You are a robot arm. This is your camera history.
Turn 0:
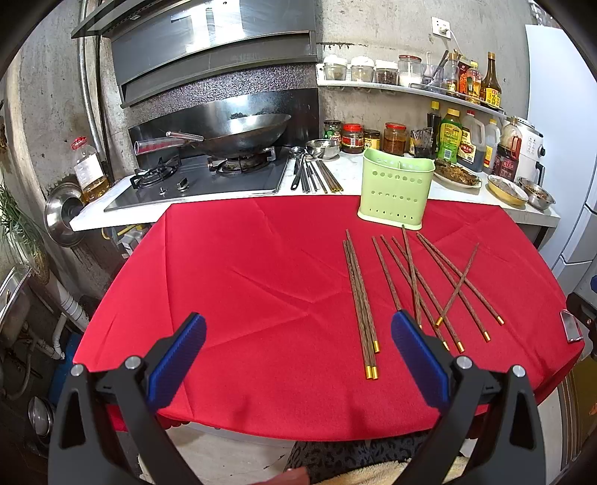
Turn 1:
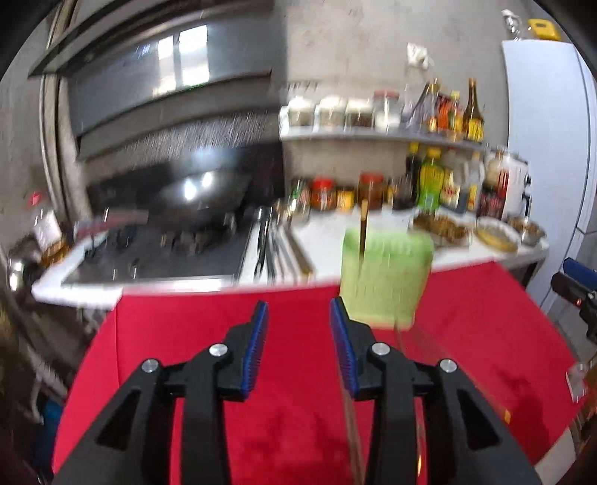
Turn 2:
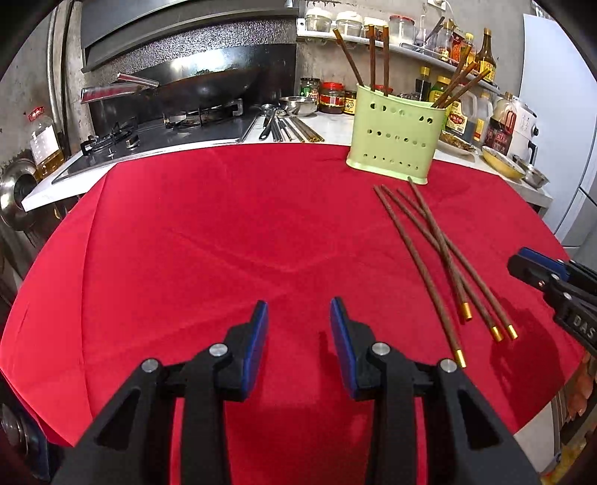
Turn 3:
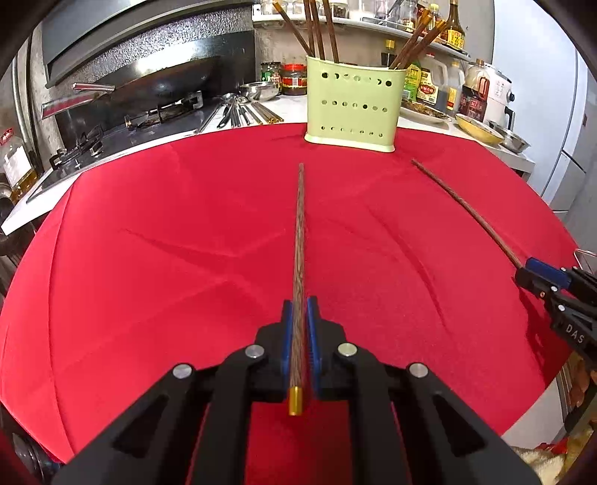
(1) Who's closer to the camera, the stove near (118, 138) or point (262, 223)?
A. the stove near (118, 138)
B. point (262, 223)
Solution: B.
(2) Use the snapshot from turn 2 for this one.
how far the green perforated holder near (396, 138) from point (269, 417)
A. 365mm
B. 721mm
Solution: A.
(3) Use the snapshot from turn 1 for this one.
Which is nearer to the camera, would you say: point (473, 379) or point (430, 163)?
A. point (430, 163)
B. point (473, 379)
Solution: B.
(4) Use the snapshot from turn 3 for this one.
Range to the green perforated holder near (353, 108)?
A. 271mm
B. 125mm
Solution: A.
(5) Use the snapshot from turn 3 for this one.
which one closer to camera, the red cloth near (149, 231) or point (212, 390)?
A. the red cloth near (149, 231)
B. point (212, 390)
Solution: B.
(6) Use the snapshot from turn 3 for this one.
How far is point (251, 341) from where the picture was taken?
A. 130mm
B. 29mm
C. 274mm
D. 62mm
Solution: A.
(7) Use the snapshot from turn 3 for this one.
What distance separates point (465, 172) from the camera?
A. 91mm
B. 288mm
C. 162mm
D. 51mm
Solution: B.
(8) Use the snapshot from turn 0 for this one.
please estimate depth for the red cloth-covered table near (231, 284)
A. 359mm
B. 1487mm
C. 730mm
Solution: A.
